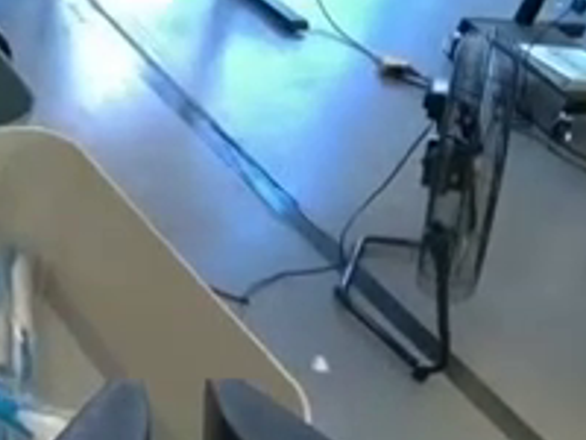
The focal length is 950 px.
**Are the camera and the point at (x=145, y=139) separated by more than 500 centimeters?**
no

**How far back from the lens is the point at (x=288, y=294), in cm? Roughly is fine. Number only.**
199

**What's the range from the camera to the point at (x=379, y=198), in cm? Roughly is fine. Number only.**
244

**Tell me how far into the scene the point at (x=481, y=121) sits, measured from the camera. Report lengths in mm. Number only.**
1921

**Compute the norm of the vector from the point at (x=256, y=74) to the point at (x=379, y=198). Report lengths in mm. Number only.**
631

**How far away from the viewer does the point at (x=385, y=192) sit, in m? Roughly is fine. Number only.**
2.48

